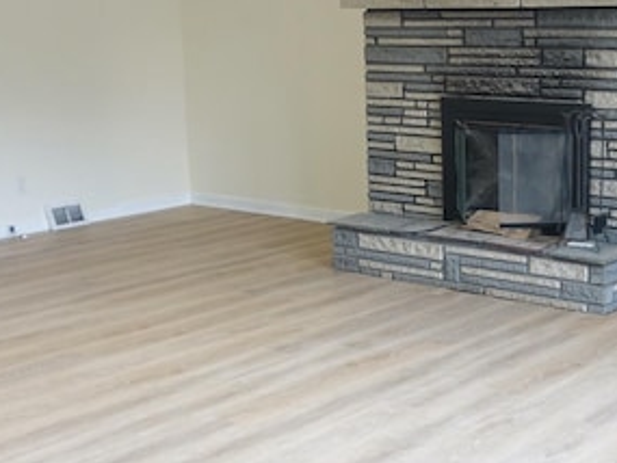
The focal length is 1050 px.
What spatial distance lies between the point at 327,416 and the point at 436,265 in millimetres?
1954

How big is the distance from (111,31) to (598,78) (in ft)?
13.4

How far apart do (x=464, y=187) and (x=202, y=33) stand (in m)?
3.21

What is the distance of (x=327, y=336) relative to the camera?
4.82 m

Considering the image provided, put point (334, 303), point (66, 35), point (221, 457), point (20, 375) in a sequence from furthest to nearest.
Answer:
1. point (66, 35)
2. point (334, 303)
3. point (20, 375)
4. point (221, 457)

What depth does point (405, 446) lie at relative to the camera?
3.50 m

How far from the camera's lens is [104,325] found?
5.21 meters

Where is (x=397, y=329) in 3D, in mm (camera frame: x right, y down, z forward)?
(414, 459, 4863)

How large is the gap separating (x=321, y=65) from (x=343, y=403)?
391cm

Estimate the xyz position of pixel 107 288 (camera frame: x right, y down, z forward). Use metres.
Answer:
(-1.09, 0.32, 5.96)

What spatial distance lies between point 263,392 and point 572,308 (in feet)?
5.72

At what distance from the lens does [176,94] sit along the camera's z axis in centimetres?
839

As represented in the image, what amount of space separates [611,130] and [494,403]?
6.37ft

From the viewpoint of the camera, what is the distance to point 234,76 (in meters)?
8.04

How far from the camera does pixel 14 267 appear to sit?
660cm

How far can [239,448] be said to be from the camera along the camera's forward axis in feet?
11.7

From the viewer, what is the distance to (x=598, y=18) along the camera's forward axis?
5130 millimetres

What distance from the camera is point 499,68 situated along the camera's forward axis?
5600 mm

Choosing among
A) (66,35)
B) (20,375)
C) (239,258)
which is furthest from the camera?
(66,35)

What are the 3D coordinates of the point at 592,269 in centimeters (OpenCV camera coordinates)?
(136, 18, 492)

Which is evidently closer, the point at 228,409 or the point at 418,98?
the point at 228,409

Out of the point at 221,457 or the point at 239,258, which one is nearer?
the point at 221,457
